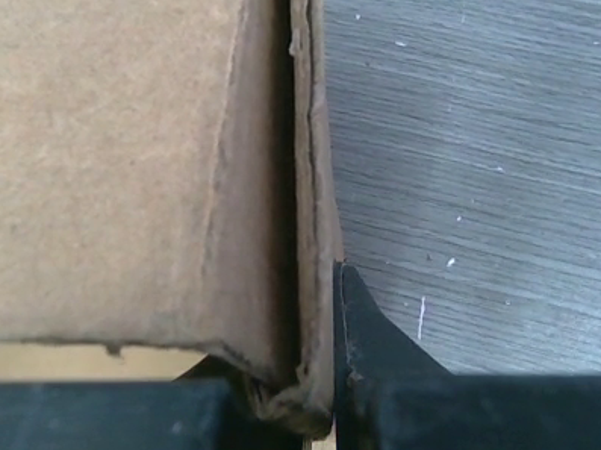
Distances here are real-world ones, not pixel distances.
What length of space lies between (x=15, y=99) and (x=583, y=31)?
0.220 meters

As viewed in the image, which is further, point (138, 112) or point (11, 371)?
point (11, 371)

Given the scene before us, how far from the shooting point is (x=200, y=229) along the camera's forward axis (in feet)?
0.201

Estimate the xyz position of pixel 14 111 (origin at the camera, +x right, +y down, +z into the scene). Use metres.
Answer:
(-0.033, -0.013, 0.069)

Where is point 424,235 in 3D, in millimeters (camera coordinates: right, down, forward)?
(50, 4, 236)

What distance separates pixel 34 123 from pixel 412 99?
19.1 centimetres

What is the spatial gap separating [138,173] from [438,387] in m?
0.040

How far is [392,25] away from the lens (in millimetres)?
240

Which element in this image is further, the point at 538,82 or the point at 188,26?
the point at 538,82

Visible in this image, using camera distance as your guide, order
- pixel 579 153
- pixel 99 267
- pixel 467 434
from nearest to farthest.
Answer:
pixel 467 434 → pixel 99 267 → pixel 579 153

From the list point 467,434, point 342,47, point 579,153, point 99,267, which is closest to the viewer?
point 467,434

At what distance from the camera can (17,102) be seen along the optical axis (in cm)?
6.9

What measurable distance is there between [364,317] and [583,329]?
0.154 m

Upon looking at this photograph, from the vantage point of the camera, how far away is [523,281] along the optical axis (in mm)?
228

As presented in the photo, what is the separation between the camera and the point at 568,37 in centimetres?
22.5

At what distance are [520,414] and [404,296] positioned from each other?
20.7 cm

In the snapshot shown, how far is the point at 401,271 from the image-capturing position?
0.238 meters

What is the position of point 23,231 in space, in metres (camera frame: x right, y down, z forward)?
(-0.029, 0.001, 0.063)

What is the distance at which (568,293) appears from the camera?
224 mm

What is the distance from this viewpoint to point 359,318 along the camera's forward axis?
10.4 centimetres

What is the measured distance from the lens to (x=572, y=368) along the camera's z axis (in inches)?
8.79

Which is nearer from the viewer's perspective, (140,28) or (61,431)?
(61,431)
